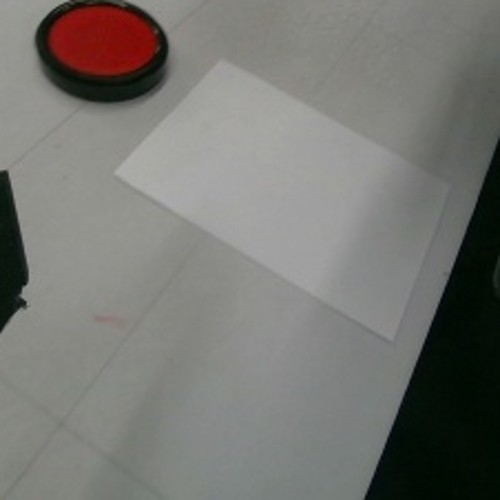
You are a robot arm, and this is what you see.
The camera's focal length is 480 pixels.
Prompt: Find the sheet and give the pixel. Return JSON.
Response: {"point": [290, 198]}

